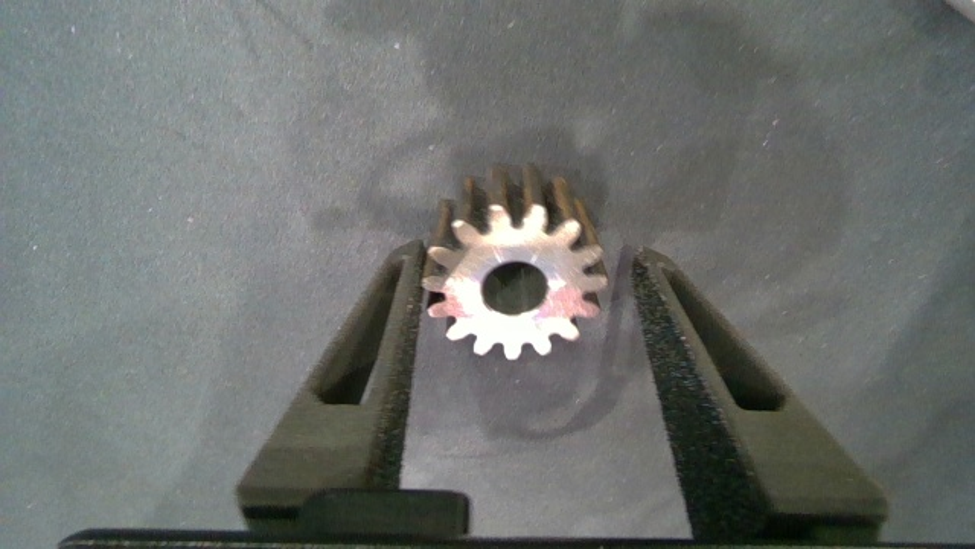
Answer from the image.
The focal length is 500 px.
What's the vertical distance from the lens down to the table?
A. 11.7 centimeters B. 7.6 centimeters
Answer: A
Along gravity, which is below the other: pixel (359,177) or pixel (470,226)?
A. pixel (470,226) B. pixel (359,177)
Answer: B
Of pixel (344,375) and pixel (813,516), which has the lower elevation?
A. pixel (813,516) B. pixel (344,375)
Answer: B
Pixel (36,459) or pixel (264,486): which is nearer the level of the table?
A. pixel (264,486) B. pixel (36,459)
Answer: B
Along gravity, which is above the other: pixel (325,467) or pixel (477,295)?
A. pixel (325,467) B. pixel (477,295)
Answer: A
